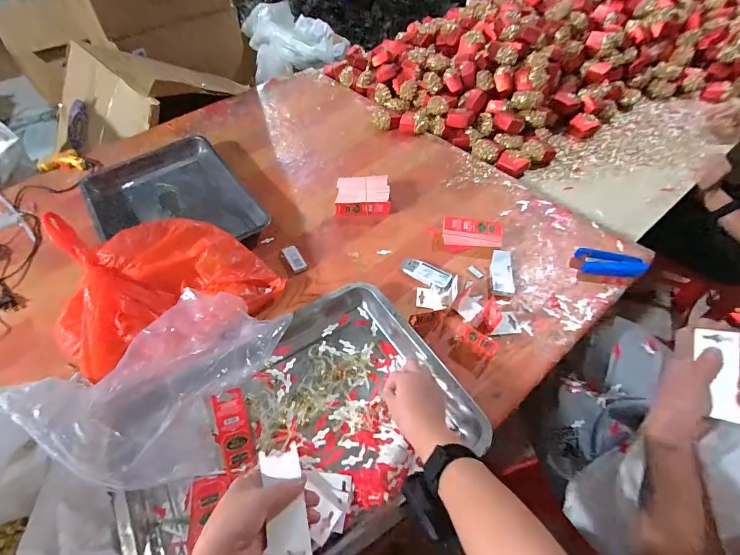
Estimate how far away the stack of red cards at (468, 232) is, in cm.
79.6
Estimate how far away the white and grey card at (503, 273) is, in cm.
72.5
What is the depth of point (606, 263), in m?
0.714
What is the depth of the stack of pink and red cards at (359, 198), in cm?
87.3
